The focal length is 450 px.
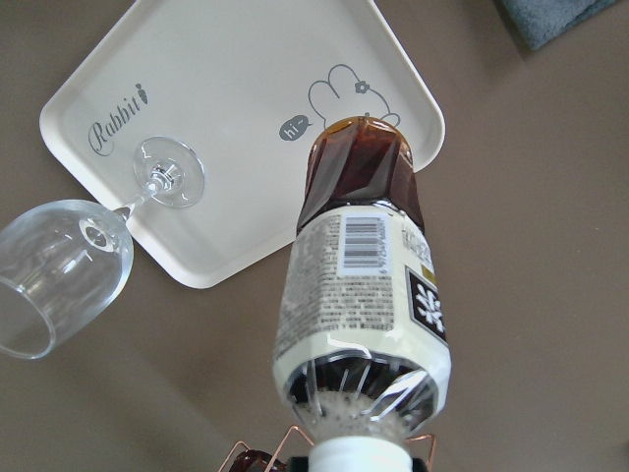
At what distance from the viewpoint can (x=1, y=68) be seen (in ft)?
1.304

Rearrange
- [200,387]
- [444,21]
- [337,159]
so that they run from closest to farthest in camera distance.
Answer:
[337,159], [444,21], [200,387]

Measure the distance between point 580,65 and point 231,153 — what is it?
0.269 m

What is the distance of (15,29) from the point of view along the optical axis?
1.233ft

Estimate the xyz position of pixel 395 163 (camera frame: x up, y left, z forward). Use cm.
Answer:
(3.4, -3.9, 22.1)

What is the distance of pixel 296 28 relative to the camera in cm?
32.7

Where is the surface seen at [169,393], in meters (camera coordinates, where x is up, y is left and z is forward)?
(-0.212, 0.194, 0.604)

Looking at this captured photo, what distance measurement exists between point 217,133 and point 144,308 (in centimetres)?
24.8

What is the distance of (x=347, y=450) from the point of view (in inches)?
5.15

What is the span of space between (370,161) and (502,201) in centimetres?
19.0

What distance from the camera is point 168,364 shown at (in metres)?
0.570

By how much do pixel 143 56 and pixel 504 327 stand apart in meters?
0.396

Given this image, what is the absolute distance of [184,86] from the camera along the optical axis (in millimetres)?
369

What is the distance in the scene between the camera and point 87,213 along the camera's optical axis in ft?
0.935

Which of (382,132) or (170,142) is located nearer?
(382,132)

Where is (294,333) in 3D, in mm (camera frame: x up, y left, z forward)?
(-35, 7, 159)

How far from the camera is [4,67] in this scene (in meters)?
0.397

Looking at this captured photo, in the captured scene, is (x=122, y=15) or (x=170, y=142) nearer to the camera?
(x=122, y=15)

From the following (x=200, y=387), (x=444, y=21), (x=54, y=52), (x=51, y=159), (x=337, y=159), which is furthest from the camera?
(x=200, y=387)

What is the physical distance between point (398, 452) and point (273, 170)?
0.290m

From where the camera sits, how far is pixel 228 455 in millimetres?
640

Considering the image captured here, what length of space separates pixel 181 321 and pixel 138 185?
17.2cm

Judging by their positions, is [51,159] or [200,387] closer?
[51,159]
